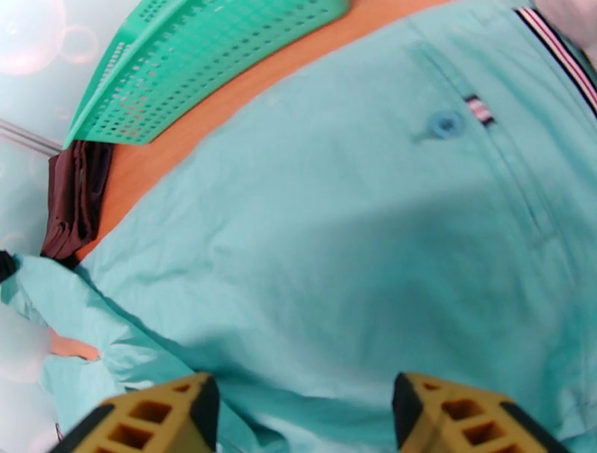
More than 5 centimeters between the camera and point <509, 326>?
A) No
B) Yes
B
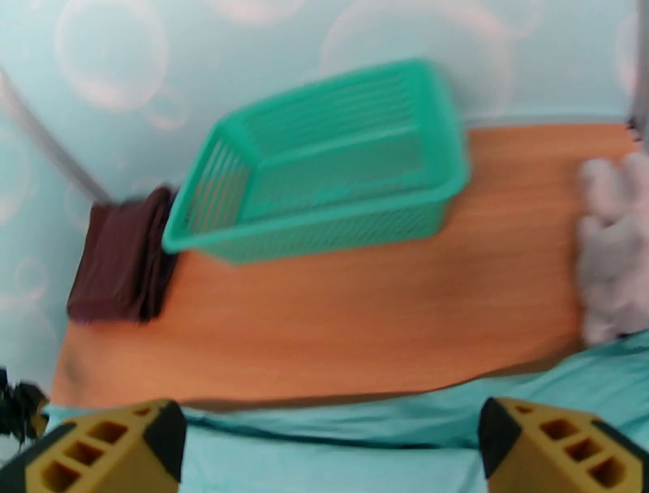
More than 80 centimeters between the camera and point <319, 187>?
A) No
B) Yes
A
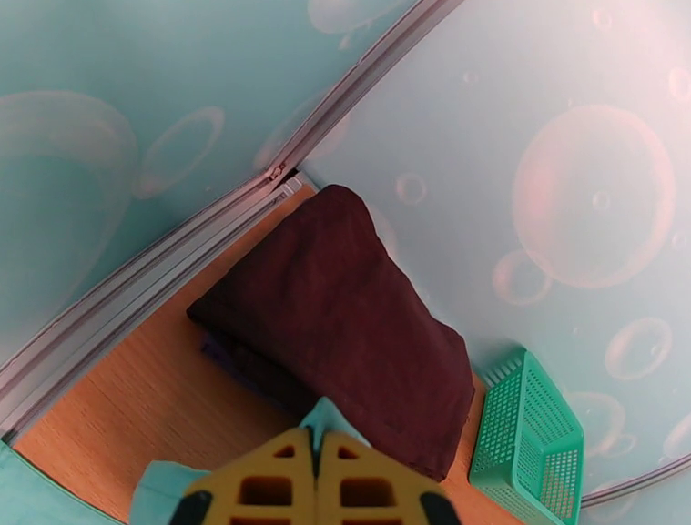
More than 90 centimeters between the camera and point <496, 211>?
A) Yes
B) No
B
